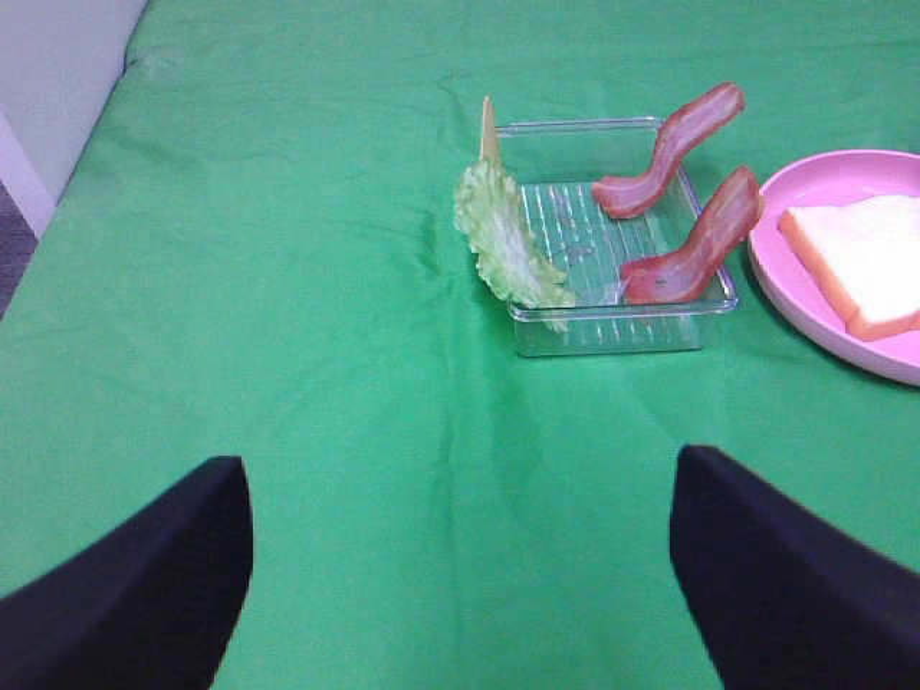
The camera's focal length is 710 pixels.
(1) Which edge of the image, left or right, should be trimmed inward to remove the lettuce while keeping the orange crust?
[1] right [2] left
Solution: 2
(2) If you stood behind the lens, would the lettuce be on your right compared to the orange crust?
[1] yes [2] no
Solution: 2
